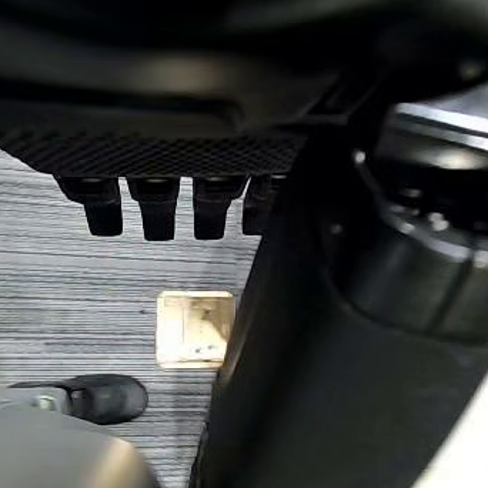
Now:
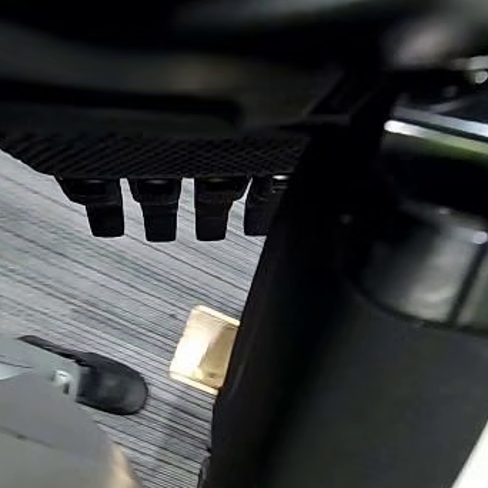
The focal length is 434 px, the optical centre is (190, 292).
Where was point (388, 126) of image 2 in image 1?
on the gripper
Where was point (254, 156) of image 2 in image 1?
on the gripper
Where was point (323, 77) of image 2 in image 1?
on the gripper
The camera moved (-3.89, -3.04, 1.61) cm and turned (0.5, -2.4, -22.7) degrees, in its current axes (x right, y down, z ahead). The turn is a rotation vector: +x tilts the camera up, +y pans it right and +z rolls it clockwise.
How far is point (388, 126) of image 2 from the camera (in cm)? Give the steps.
In image 1: it moves with the camera, so can't triangulate
Estimated depth: about 4.6 cm
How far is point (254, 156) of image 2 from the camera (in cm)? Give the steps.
In image 1: it moves with the camera, so can't triangulate
Estimated depth: about 7.5 cm
